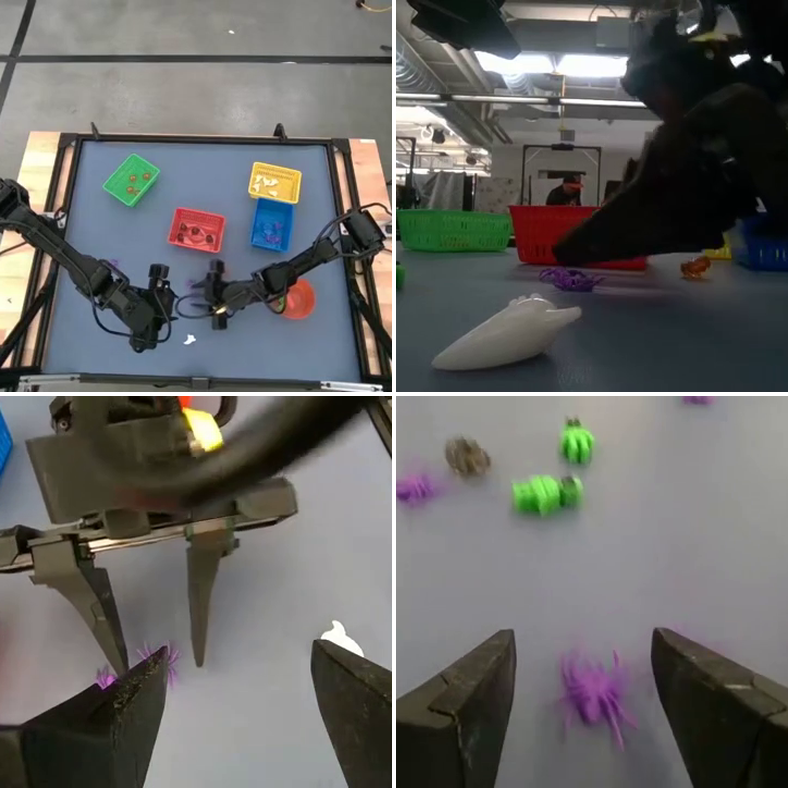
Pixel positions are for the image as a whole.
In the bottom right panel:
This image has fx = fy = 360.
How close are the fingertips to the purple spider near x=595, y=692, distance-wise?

Roughly 2.0 cm.

